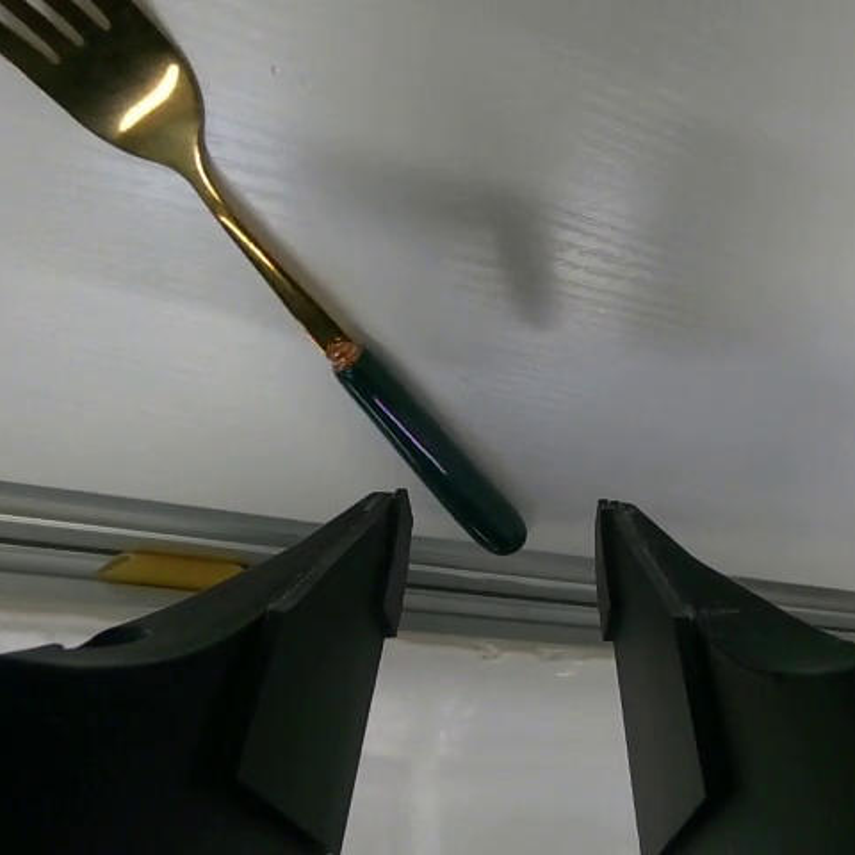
The green handle at (483, 512) — depth, in inches?
=> 8.0
Check whether the end effector's approach axis comes within 0.9 inches of the green handle at (483, 512). (yes/no)
=> no
